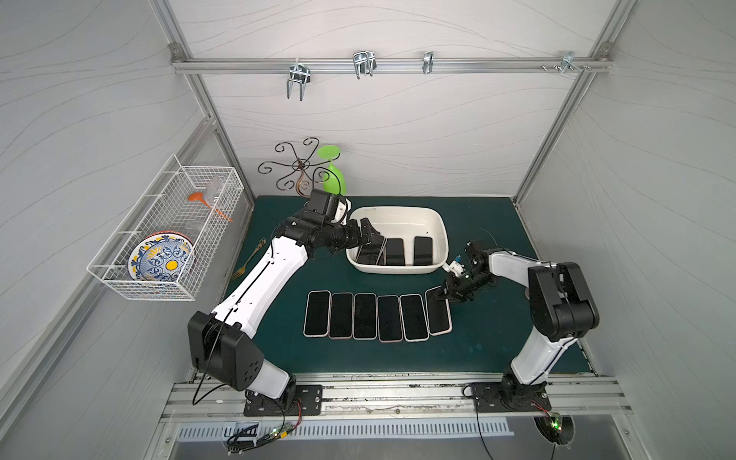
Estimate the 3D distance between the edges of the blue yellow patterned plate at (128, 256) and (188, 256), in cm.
10.4
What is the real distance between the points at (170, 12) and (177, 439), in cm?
109.7
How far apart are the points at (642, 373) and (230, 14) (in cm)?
142.6
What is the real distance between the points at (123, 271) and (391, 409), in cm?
70.8
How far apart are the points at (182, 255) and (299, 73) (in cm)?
57.2
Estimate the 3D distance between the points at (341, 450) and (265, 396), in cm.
24.9
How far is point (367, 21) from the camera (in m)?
0.769
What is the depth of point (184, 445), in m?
0.698
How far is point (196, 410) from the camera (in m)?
0.738
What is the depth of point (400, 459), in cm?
67.6
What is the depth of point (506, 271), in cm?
65.4
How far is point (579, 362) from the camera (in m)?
0.827
